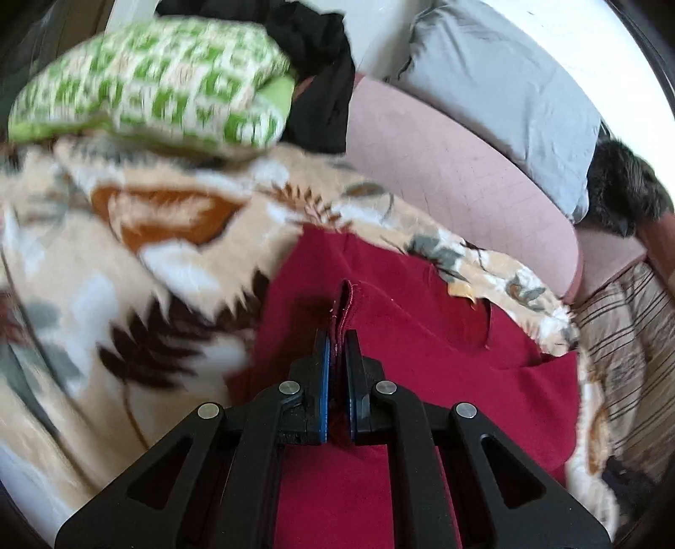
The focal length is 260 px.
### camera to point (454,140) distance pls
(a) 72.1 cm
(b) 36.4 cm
(b)

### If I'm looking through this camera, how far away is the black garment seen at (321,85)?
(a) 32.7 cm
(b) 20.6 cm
(a)

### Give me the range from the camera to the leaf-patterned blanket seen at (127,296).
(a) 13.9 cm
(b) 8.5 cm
(a)

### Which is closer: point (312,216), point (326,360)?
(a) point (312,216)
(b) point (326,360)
(b)

